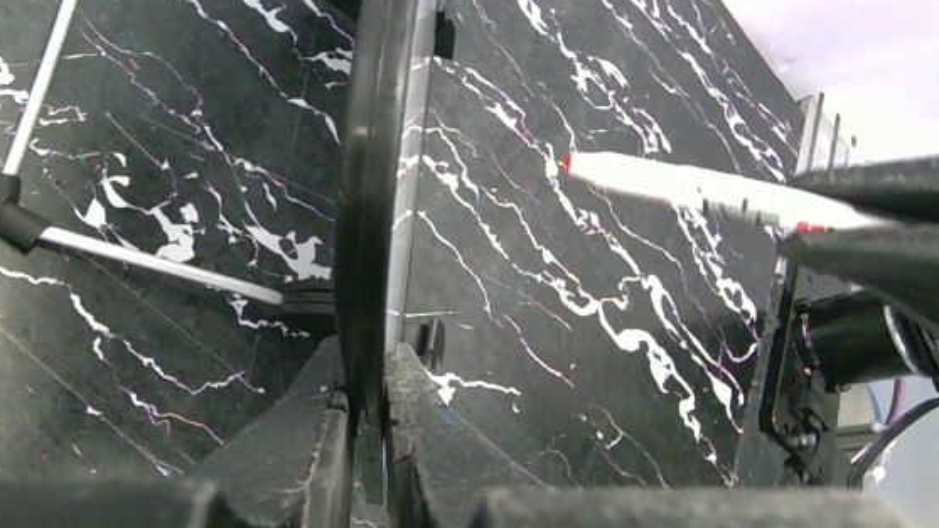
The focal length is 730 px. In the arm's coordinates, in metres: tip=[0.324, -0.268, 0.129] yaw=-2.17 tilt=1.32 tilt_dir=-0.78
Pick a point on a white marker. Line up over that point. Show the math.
White marker: pixel (688, 186)
Going straight down, the gripper lands at: (163, 434)
Gap right in the image ≈ 0.074 m
Gap up in the image ≈ 0.049 m
Image right, in the arm's axes = (cos(yaw), sin(yaw)) = (cos(-2.17), sin(-2.17)) = (-0.564, -0.826)
Image up, in the arm's axes = (-sin(yaw), cos(yaw)) = (0.826, -0.564)
Move = gap right * image right + gap up * image up = 0.074 * (-0.564, -0.826) + 0.049 * (0.826, -0.564) = (-0.001, -0.089) m
Goal = tip + move = (0.324, -0.268) + (-0.001, -0.089) = (0.323, -0.357) m
Length of the move = sqrt((-0.001)^2 + (-0.089)^2) = 0.089 m
Lined up to begin with (within 0.02 m)? 0.089 >= 0.02, so no
